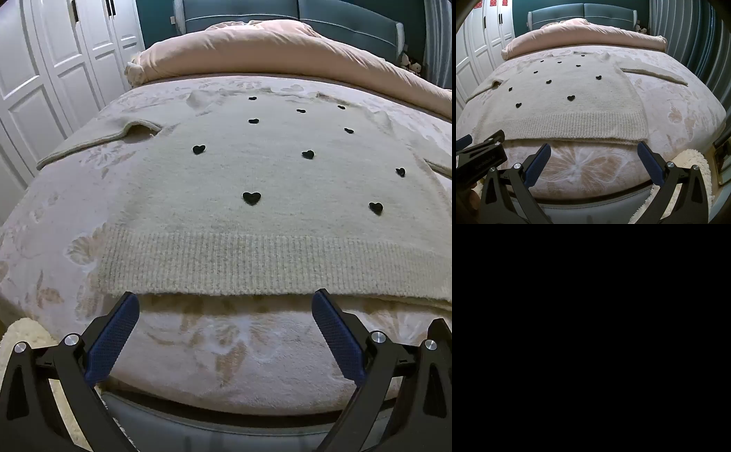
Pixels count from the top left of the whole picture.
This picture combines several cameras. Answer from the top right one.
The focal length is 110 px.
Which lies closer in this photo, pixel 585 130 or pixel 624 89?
pixel 585 130

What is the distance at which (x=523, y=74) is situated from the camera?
33.4cm

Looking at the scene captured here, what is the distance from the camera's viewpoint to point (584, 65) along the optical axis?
35.9cm

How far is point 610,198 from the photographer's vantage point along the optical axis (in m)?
0.136

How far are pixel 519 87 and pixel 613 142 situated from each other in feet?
1.076

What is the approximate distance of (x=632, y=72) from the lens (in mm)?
413

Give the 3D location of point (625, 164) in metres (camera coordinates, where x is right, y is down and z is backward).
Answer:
(0.057, 0.089, -0.163)

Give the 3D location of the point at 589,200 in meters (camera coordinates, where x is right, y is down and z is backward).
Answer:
(-0.006, 0.148, -0.134)

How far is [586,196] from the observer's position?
13.5 centimetres

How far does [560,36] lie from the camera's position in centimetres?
65.4

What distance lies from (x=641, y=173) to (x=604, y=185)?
0.228 ft

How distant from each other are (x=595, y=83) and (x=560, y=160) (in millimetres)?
209

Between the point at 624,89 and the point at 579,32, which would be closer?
the point at 624,89

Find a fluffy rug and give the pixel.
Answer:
[691,157]

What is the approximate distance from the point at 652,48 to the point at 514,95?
4.110 ft

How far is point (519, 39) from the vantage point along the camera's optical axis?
595 millimetres

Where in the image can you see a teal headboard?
[583,13]

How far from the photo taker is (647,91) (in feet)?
1.066

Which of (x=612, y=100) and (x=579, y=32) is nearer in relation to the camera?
(x=612, y=100)
